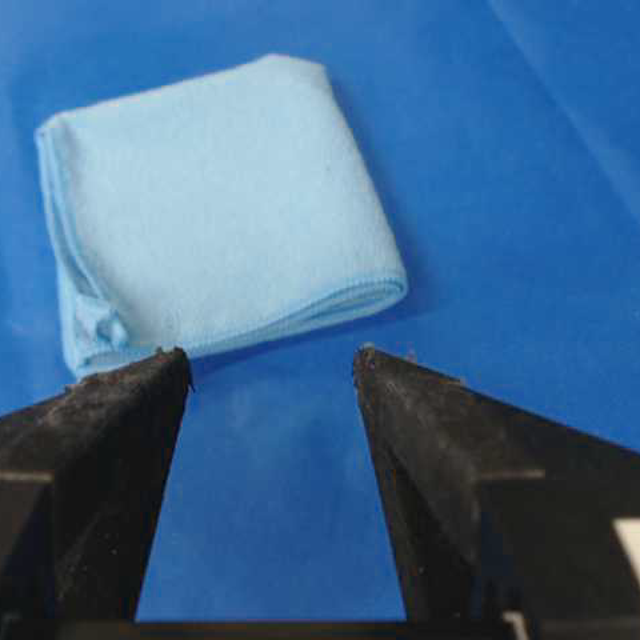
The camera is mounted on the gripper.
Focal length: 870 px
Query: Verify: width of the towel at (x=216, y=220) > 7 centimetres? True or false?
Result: True.
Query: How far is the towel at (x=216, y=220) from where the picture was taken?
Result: 38.5 centimetres, roughly.
